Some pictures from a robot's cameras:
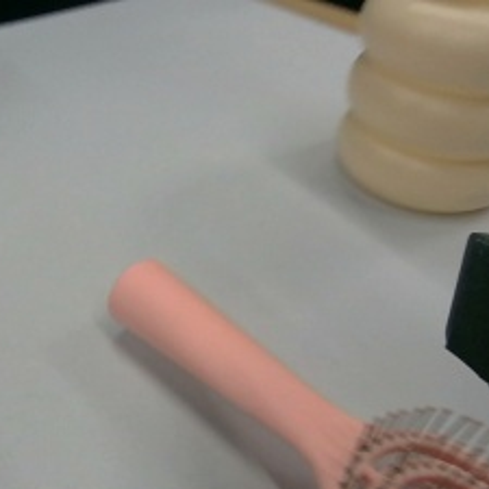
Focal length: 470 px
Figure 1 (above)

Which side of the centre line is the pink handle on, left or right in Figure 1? left
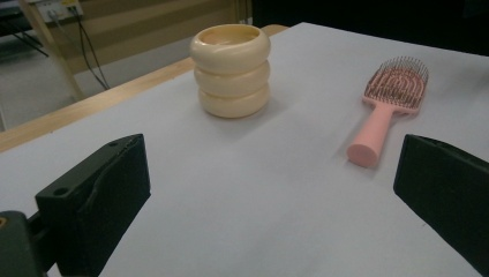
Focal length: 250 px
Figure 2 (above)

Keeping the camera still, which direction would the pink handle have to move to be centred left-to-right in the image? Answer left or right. left
